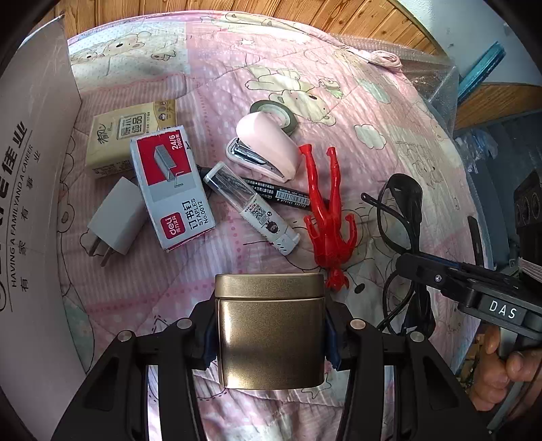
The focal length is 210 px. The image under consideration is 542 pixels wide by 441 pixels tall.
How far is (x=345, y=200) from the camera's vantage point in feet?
0.62

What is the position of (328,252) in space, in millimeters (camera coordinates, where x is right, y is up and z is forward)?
(43, -16, 149)

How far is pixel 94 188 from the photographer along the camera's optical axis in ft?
0.38

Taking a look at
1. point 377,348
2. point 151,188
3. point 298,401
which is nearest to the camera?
point 377,348

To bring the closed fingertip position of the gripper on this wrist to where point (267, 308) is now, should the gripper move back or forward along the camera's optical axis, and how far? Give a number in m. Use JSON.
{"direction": "back", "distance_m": 0.054}

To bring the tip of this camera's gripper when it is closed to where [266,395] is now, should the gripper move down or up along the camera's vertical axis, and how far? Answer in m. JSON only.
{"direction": "down", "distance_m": 0.086}

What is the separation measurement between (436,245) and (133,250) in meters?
0.36

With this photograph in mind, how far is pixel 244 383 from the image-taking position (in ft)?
0.23

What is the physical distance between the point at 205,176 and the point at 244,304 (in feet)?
0.29

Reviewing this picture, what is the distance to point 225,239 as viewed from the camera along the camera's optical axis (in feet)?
0.46

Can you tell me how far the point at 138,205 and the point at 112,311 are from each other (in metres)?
0.07

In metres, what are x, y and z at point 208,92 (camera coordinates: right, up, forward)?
(-0.063, 0.140, 0.173)

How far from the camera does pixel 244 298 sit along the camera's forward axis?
7.8cm

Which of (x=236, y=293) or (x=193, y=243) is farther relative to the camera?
(x=193, y=243)

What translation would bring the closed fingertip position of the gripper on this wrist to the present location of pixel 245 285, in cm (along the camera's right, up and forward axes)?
(-1.0, 1.3, -5.1)

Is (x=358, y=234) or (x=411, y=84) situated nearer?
(x=358, y=234)

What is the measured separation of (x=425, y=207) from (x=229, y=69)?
1.084 feet

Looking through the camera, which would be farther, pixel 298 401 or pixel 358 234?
pixel 358 234

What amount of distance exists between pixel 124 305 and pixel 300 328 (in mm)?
113

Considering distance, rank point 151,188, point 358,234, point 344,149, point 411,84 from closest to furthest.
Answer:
1. point 151,188
2. point 358,234
3. point 344,149
4. point 411,84

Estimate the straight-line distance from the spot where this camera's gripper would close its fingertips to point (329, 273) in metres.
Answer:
0.05

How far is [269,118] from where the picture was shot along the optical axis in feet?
0.45

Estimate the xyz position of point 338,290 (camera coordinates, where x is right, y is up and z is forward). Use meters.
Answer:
(0.053, -0.047, 0.152)

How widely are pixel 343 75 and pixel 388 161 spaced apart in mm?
195

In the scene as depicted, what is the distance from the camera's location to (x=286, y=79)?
22.0cm

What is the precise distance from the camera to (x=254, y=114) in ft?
0.43

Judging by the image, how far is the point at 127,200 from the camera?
108 millimetres
